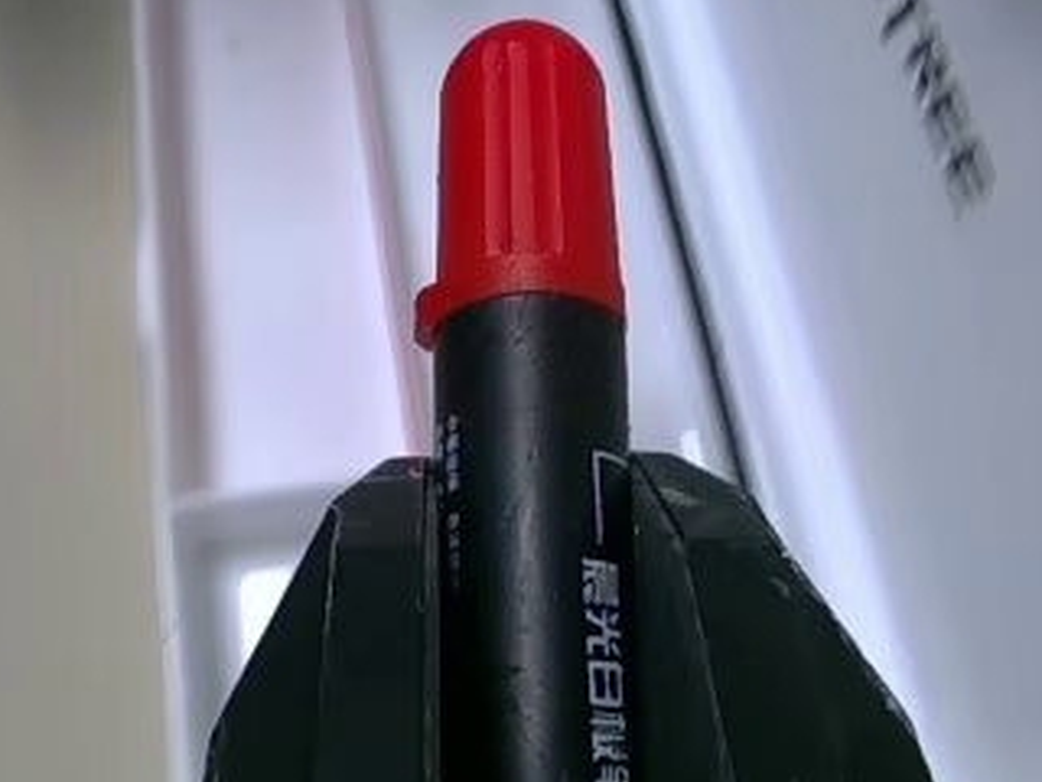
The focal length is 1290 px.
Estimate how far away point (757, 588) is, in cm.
9.6
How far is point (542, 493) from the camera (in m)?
0.107
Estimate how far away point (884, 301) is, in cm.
16.5
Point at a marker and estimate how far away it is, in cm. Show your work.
Position in the image: (532, 467)
Edges: (436, 568), (628, 559)
Size in the image = √((628 - 436)² + (568 - 559)²) = 192 px
Physical size ≈ 1.6 cm
Depth = focal length × physical size / size in the image = 1290 × 1.6 / 192 = 10.8 cm
